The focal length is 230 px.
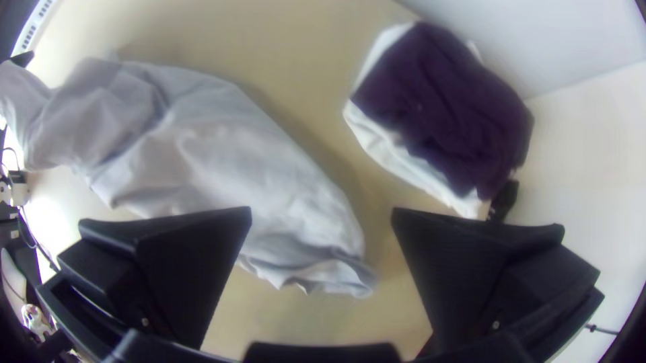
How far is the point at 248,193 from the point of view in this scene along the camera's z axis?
0.751 ft

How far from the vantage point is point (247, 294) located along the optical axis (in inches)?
10.15

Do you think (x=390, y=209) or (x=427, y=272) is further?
(x=390, y=209)

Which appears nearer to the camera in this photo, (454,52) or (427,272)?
(427,272)

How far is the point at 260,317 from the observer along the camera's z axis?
0.26 m

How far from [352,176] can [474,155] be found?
16.3cm

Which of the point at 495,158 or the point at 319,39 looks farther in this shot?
the point at 319,39

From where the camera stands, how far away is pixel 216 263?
0.242 ft

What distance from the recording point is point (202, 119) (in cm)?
22.2

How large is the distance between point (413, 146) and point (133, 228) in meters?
0.28

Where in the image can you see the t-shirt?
[229, 148]

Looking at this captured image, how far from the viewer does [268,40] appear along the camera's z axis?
0.29 metres

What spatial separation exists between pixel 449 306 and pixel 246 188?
0.21m

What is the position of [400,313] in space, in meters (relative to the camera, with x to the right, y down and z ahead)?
(0.128, 0.265, 0.301)

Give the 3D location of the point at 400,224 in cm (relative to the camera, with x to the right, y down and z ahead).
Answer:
(3.4, 3.2, 9.6)

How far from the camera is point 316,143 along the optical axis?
29.2 cm

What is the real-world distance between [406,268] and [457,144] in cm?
20.0

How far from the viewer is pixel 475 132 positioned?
0.25 metres
